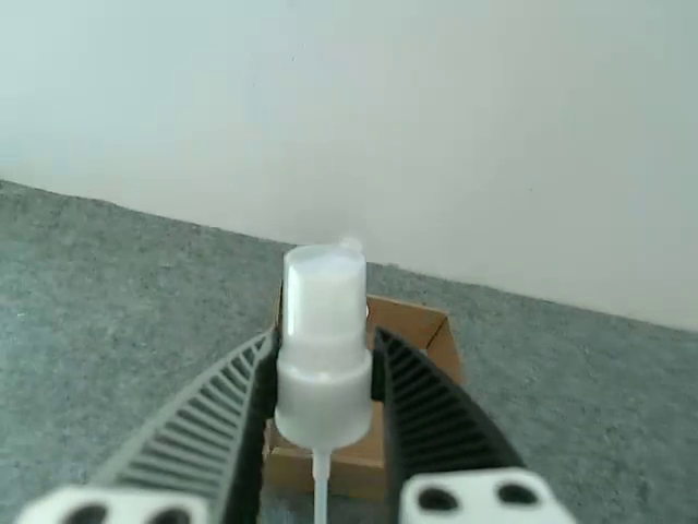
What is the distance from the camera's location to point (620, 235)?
51.7 centimetres

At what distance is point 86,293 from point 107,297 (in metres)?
0.01

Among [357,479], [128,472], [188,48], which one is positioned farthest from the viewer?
[188,48]

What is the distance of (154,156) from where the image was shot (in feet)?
1.53

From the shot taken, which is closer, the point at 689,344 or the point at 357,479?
the point at 357,479

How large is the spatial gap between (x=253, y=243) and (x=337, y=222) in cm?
10.0

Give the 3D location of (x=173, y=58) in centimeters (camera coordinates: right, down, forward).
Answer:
(-14.3, -17.3, 40.7)

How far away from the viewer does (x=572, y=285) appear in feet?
1.86

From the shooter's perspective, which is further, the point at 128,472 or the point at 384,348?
the point at 384,348

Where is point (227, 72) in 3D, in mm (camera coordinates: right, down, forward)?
(-101, -165, 414)

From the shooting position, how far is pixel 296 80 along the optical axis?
0.42 m

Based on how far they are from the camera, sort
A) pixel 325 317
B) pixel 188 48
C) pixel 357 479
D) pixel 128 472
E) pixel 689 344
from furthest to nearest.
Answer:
pixel 689 344
pixel 188 48
pixel 357 479
pixel 325 317
pixel 128 472

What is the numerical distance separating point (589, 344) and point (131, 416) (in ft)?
1.37

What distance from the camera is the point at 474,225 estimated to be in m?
0.52

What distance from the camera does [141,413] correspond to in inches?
12.64

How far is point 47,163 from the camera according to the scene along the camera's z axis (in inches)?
18.39

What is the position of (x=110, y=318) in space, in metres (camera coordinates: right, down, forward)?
(-0.173, 0.035, 0.360)

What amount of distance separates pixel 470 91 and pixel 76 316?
0.36 metres

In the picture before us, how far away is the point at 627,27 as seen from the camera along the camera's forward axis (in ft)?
1.24

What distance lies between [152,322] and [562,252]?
16.47 inches

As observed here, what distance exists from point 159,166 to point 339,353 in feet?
1.38

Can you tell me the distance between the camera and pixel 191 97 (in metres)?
0.43

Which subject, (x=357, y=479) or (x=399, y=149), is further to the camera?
(x=399, y=149)
